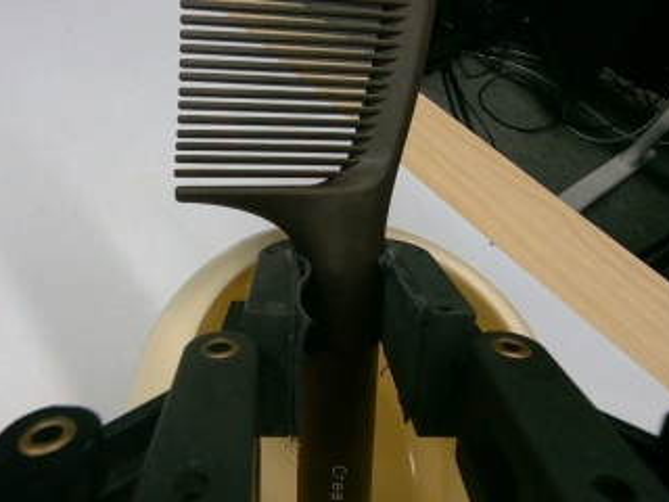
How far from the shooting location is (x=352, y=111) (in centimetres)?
9.3

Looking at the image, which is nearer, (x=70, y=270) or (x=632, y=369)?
(x=70, y=270)

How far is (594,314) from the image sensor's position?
27.5cm

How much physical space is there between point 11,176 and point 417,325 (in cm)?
24.7

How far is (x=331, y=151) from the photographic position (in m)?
0.093

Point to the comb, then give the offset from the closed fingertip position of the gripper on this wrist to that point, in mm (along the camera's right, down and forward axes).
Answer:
[320,126], offset (-4, -32, -21)

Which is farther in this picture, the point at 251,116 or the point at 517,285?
the point at 517,285

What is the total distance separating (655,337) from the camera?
0.274 metres

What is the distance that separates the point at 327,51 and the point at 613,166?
1532 millimetres

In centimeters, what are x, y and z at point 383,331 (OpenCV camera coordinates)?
(1.0, 1.7, 9.6)

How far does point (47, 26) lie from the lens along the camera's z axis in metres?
0.307

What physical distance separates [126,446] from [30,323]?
0.162 metres

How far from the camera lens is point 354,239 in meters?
0.093

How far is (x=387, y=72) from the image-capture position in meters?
0.092

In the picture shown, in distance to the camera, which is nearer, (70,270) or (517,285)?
(70,270)

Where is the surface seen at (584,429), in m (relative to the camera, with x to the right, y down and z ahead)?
(0.029, 0.021, 0.056)

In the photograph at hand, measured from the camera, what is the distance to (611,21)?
4.276 feet

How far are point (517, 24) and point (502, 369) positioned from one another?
195.8 cm
